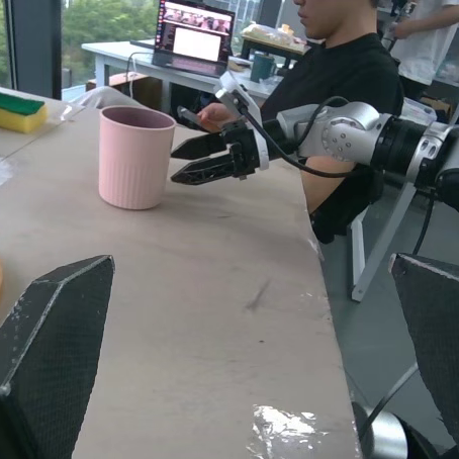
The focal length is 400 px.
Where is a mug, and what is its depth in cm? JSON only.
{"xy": [134, 158], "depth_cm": 40.9}
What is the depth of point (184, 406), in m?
0.247
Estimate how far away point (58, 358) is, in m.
0.069
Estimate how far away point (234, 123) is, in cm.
44.8
